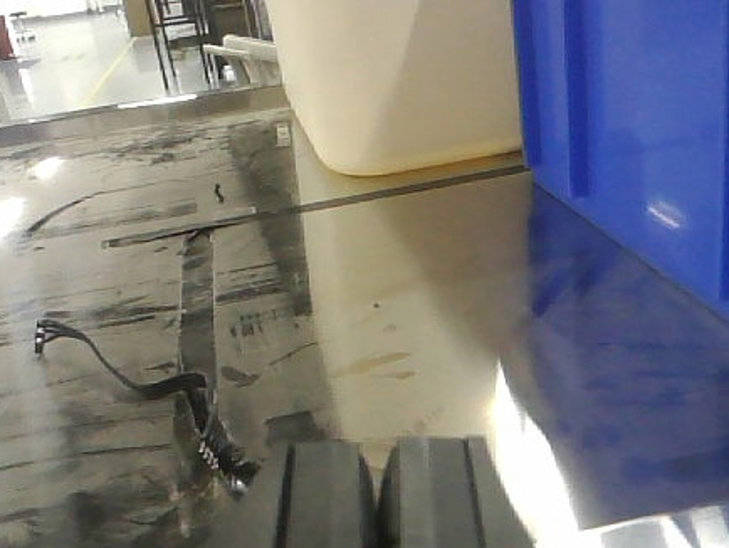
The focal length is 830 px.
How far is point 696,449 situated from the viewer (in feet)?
0.81

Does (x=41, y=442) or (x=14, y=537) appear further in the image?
(x=41, y=442)

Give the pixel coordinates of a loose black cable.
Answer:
(170,385)

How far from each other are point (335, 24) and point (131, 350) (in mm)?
256

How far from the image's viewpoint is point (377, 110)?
53.5 cm

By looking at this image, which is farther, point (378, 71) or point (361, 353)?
point (378, 71)

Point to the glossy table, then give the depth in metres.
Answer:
(113, 426), 0.304 metres

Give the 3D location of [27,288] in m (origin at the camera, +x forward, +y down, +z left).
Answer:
(0.450, 0.008, 0.181)

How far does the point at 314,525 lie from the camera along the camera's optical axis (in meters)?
0.09

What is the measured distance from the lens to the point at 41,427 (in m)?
0.31

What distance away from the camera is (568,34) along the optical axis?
1.274ft

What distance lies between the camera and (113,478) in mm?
273

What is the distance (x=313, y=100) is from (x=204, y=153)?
0.17 meters

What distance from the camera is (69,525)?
253 mm

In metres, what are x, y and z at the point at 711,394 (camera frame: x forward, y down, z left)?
(0.273, 0.040, -0.115)

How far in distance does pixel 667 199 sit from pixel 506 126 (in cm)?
22.9

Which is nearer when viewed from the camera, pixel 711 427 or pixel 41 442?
pixel 711 427

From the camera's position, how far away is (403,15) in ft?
1.67
